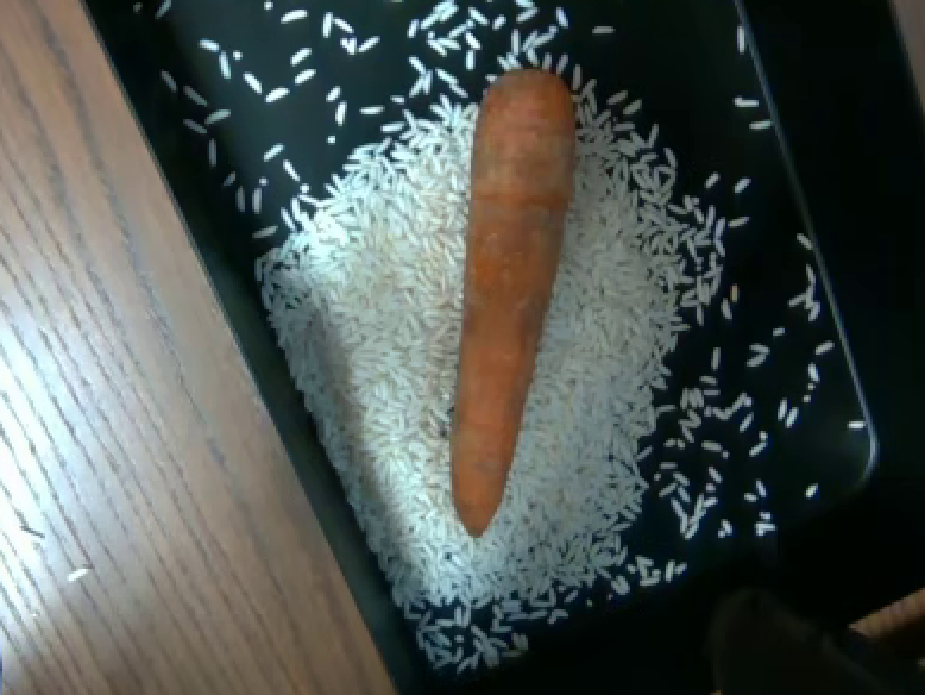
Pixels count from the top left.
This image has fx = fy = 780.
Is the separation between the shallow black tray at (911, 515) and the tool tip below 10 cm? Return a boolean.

false

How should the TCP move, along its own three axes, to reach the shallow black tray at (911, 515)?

right 17.7 cm, down 7.8 cm, forward 12.4 cm

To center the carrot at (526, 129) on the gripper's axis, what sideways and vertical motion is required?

right 4.6 cm, up 3.7 cm

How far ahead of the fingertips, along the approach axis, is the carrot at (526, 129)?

13.5 cm

